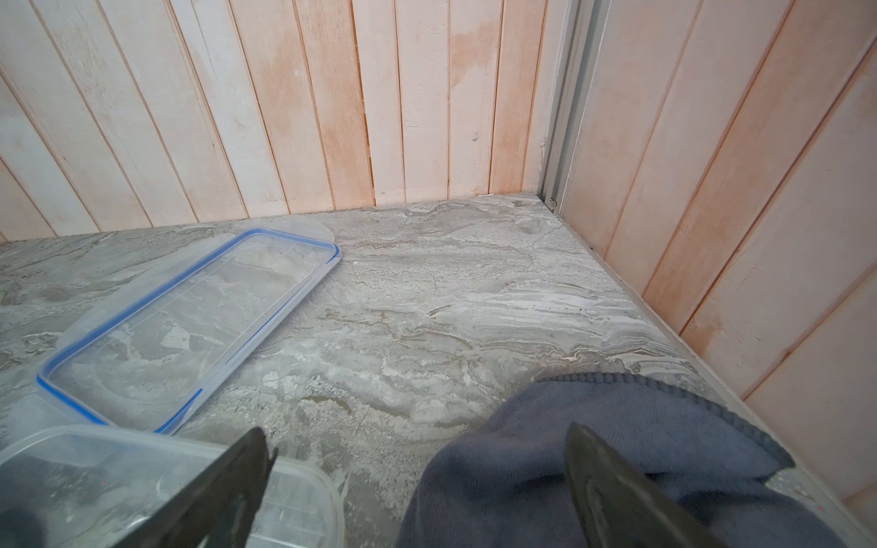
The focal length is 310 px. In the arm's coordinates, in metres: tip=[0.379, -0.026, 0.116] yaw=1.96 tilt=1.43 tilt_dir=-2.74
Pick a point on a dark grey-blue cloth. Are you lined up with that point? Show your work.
Dark grey-blue cloth: at (491, 493)
Going straight down, the gripper lands at: (431, 527)
Error right in the image ~ 0.027 m
Error up in the image ~ 0.011 m
Image right, in the arm's axes = (cos(yaw), sin(yaw)) = (cos(1.96), sin(1.96)) = (-0.379, 0.925)
Image up, in the arm's axes = (-sin(yaw), cos(yaw)) = (-0.925, -0.379)
Move = error right * image right + error up * image up = 0.027 * (-0.379, 0.925) + 0.011 * (-0.925, -0.379) = (-0.020, 0.021) m
Target = tip + move = (0.379, -0.026) + (-0.020, 0.021) = (0.359, -0.005) m
Length of the move = sqrt((-0.020)**2 + 0.021**2) = 0.029 m
Lined up (within 0.02 m)? 0.029 >= 0.02, so no
